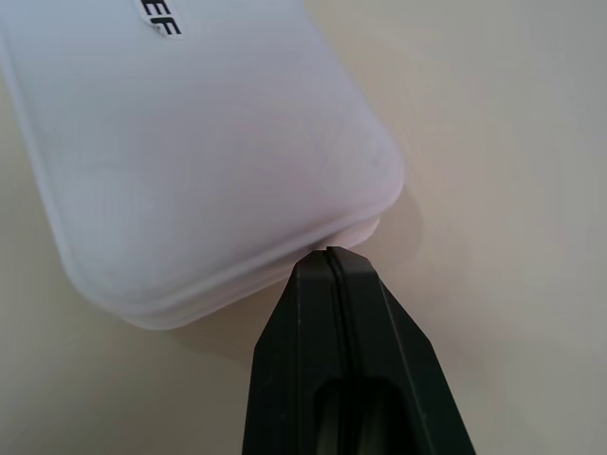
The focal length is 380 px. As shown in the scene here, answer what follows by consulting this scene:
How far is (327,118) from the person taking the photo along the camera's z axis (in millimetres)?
100

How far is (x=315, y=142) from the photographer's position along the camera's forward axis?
3.79 inches

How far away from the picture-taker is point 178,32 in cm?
10.4

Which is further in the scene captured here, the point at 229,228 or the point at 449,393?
the point at 229,228

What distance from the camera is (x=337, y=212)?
8.9cm

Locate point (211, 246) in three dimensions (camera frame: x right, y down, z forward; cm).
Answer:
(-1.9, 0.4, 8.1)

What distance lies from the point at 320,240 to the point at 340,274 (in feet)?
0.04

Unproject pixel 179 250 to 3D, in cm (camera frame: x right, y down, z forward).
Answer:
(-2.5, 0.5, 7.9)

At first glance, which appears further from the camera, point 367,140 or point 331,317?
point 367,140

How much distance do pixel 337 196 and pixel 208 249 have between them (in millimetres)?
33

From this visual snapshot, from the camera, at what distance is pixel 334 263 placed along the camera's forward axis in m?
0.08

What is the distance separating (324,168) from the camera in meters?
0.09

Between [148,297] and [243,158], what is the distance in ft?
0.13

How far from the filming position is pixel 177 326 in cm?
8.5

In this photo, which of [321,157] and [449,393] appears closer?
[449,393]

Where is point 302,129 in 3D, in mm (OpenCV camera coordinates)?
(1, -25, 97)

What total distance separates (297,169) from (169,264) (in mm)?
38

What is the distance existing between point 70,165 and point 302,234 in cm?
5.6

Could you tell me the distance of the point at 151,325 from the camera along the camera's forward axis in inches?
3.12

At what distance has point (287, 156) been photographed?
93 mm
